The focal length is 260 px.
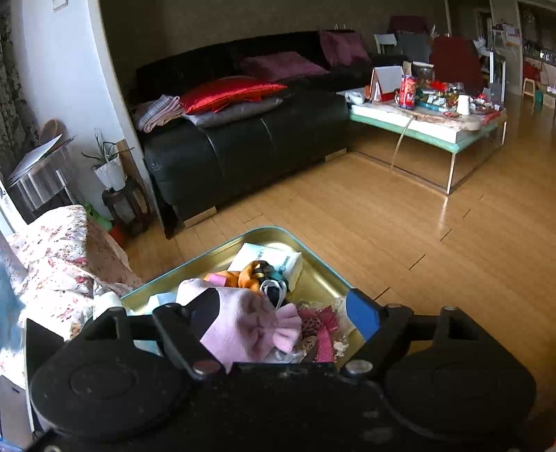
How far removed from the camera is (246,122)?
3.188ft

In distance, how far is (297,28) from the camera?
6.927 feet

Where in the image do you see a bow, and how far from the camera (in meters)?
(243, 323), 0.167 meters

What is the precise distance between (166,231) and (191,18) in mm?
1968

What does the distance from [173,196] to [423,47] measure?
120.25 inches

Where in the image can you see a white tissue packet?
(271, 261)

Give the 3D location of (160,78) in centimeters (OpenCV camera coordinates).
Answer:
(-101.1, -123.0, 167.5)

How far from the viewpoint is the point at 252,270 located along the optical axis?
0.229 meters

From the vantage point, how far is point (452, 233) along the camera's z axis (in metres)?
0.772

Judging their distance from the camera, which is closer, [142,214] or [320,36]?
[142,214]

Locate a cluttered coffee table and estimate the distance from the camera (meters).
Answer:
[427,128], 0.861 meters

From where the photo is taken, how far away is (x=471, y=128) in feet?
2.546

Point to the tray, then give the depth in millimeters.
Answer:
[320, 278], 276 millimeters

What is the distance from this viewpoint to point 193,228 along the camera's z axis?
1.056 m

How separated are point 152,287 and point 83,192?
40.54 inches

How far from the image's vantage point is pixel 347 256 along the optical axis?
792 millimetres

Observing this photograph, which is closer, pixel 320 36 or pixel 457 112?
pixel 457 112

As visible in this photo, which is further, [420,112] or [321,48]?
[321,48]

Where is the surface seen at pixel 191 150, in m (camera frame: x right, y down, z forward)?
(-0.345, -0.295, 0.898)

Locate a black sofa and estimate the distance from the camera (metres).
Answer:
(243, 149), 0.992 metres

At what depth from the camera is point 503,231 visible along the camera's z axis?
71.9 centimetres

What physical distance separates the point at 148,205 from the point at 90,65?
29.74 inches
